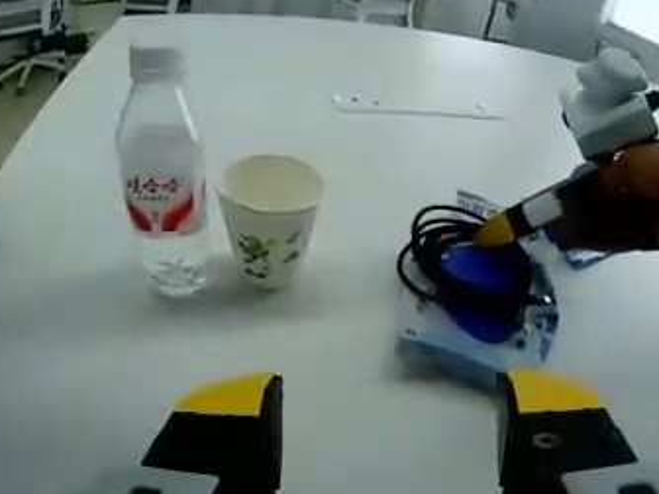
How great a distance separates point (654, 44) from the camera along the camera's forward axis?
1.814m

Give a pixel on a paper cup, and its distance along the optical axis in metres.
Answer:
(269, 220), 0.254 metres

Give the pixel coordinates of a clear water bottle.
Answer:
(159,200)

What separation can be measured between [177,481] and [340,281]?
10.08 inches

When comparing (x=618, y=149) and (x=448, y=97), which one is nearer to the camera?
(x=618, y=149)

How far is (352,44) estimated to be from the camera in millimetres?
838

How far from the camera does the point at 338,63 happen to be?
0.718 meters

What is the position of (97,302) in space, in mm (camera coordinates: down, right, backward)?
(45, -172, -269)

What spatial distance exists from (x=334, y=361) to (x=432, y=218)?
0.184m

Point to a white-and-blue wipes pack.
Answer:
(442, 342)

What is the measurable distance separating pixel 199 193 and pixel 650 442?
14.24 inches

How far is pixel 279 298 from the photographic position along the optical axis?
0.301m

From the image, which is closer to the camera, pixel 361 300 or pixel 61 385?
pixel 61 385

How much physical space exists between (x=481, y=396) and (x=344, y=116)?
1.354ft

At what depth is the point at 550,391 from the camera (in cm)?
9.4

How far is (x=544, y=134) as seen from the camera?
614mm

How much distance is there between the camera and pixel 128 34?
75.2cm

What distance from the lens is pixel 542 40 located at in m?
2.731

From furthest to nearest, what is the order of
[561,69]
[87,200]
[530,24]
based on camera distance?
[530,24], [561,69], [87,200]

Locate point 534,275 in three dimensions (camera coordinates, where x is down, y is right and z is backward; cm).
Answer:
(2.8, 17.7, -33.1)
